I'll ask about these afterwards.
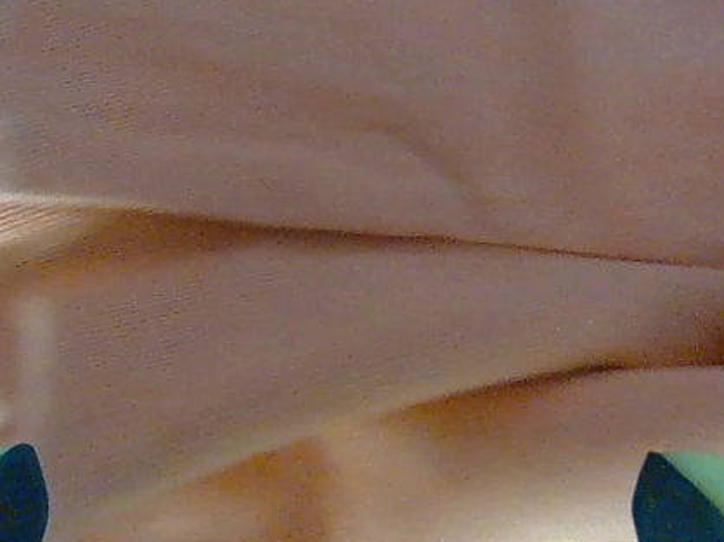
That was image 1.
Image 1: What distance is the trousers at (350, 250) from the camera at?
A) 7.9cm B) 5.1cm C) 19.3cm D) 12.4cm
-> C
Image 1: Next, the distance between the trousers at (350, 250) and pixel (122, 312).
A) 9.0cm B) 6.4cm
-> B
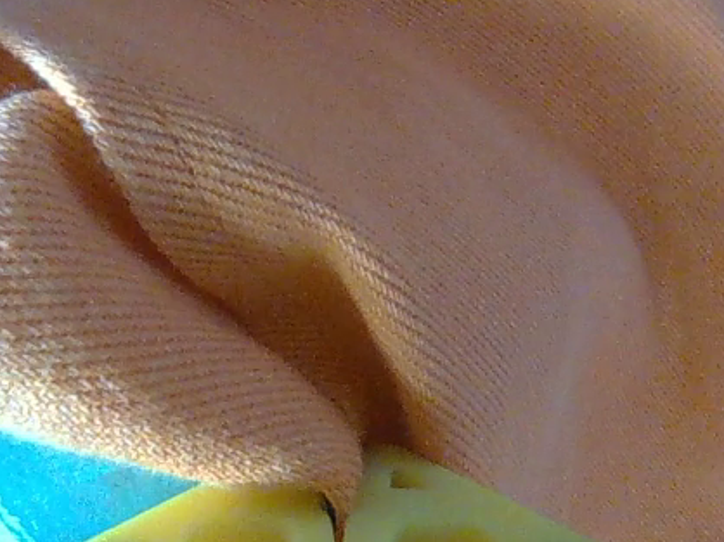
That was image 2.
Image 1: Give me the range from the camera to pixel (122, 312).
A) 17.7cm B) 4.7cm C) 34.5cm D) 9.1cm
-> A
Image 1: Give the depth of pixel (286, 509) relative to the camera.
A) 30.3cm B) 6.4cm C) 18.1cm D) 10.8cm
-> C
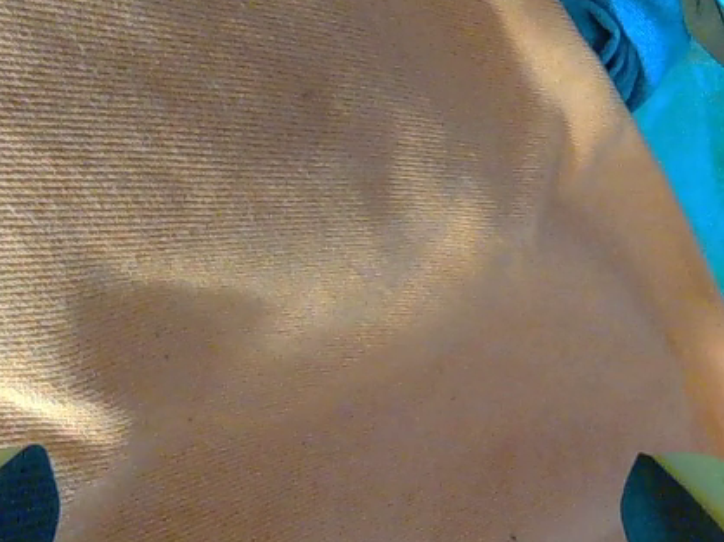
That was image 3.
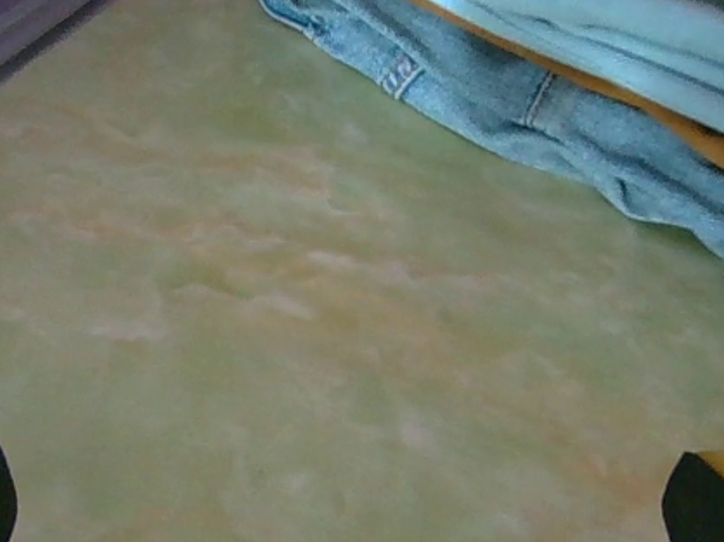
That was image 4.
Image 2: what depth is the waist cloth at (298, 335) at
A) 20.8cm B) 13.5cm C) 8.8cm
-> C
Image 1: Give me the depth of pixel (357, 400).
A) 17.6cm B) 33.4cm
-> A
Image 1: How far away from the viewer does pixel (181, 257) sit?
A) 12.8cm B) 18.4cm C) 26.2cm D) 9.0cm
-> B
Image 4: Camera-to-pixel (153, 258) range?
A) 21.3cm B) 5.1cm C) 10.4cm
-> A
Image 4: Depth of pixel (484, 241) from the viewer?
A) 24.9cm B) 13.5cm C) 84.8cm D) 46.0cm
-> A
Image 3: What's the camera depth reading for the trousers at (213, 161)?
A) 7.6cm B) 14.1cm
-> B
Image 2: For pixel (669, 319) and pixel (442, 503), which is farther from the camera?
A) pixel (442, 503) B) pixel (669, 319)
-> B
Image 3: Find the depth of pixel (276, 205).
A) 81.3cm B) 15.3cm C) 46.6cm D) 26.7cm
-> B
